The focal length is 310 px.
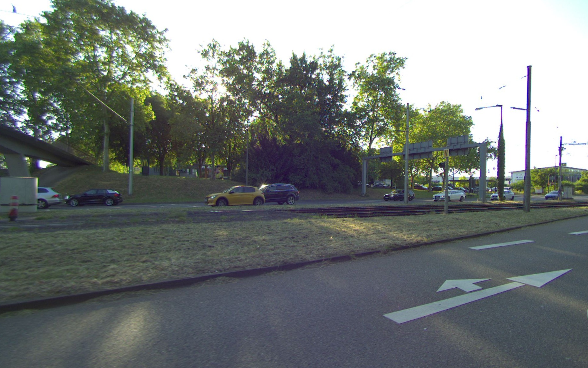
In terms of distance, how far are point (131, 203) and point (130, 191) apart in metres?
3.68

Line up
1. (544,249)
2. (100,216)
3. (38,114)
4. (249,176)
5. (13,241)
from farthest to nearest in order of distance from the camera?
(38,114) > (249,176) > (100,216) > (544,249) > (13,241)

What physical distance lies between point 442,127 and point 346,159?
63.7 ft

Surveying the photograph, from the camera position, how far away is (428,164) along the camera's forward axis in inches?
2540

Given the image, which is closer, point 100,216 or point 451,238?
point 451,238

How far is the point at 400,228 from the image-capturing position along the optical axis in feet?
32.4

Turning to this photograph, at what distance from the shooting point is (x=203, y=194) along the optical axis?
36.5 metres

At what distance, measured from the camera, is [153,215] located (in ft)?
44.3

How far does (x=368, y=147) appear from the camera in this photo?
51119 mm

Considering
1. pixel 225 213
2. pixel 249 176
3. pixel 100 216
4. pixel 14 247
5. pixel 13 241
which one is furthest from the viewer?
pixel 249 176

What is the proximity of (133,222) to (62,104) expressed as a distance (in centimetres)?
4248

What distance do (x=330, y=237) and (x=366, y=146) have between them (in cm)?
4478

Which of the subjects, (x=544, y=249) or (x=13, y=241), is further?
(x=544, y=249)

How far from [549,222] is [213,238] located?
1477 cm

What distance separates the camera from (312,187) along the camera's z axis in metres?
45.4

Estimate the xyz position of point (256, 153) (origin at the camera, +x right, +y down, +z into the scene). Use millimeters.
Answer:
(-5221, -4063, 43565)

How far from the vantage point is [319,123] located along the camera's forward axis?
146ft

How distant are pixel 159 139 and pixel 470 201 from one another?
4534 centimetres

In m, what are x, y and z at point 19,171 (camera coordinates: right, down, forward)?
(-26.15, -1.13, 30.34)

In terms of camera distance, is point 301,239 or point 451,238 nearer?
point 301,239

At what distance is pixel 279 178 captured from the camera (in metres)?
40.7

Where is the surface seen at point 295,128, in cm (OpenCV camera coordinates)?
(25, -727, 4304)

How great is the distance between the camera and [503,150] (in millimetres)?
33020
